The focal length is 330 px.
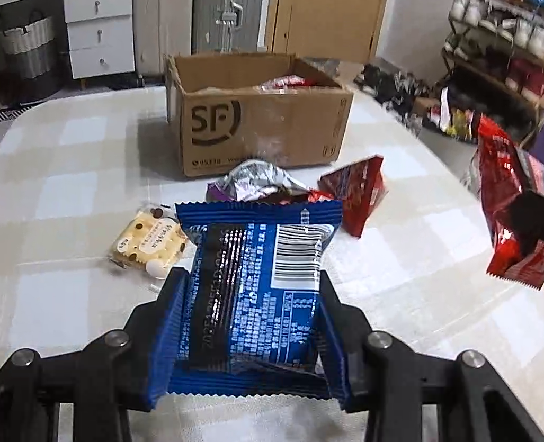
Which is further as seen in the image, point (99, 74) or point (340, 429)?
point (99, 74)

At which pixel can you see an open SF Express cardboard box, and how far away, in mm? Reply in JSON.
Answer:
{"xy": [263, 131], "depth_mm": 404}

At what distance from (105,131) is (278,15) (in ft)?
7.229

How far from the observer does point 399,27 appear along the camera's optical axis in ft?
8.120

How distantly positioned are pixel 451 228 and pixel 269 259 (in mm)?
382

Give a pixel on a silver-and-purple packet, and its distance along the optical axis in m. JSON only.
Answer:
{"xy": [252, 178], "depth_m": 0.369}

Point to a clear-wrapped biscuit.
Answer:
(147, 240)

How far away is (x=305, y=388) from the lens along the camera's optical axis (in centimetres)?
9.3

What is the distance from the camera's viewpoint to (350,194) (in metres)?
0.382

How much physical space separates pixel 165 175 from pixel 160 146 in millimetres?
77

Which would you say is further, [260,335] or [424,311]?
[424,311]

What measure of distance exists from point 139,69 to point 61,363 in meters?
2.007

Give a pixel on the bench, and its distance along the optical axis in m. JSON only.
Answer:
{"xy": [56, 189], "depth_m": 0.362}

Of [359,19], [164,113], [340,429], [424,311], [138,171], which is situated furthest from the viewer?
[359,19]

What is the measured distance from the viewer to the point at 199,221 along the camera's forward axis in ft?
0.407

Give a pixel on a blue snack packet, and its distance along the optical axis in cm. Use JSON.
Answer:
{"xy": [258, 284], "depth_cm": 10.7}

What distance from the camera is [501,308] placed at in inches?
12.15

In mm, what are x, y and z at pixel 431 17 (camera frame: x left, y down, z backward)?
(-1384, -1682, -2112)

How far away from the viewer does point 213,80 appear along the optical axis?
20.31 inches

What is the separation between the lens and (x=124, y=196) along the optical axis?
36.9 cm

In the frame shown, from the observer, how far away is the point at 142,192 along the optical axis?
0.378 m

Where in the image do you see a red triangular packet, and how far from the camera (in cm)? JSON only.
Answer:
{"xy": [356, 191], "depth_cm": 37.4}

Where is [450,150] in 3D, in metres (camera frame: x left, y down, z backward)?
(-0.785, -0.295, -1.246)
